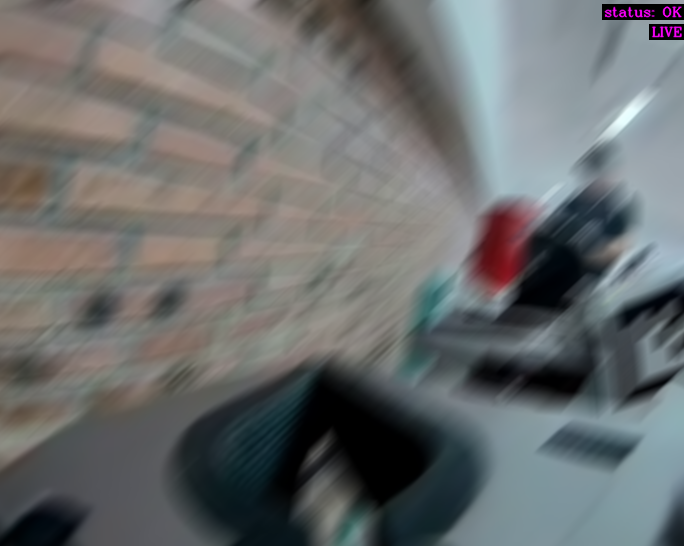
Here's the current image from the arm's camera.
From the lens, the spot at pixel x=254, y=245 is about 13.3 in away.
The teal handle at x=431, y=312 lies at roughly 7.8 in from the camera.
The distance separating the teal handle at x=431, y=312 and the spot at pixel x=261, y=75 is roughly 12.6 in.
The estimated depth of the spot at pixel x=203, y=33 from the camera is 6.7 in.
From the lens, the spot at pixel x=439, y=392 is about 3.4 in away.
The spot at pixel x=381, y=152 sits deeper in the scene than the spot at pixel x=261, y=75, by 11.9 in.
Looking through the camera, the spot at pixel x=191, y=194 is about 9.4 in away.
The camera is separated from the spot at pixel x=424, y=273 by 50.0 in.
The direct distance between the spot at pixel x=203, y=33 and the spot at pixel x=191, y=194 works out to 6.9 in.
